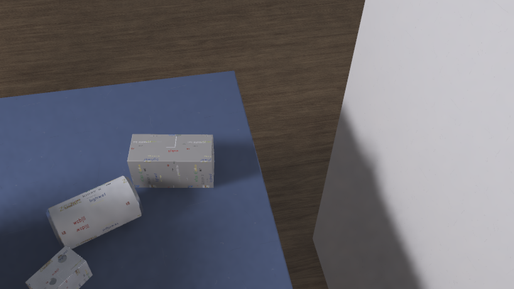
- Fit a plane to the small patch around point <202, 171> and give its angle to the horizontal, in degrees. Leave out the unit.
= 90
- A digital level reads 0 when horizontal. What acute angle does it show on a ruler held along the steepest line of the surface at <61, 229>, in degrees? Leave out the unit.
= 38
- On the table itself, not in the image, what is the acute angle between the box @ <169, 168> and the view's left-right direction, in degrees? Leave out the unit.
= 1
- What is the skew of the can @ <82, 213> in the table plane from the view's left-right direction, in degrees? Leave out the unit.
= 32
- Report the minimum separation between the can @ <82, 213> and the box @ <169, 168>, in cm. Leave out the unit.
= 1
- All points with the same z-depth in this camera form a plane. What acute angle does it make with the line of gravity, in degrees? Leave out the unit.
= 49
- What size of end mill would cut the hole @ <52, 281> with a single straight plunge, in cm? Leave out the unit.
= 1
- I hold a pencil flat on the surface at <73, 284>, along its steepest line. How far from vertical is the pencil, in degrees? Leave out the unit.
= 0
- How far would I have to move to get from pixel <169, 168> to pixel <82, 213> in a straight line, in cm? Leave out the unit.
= 14
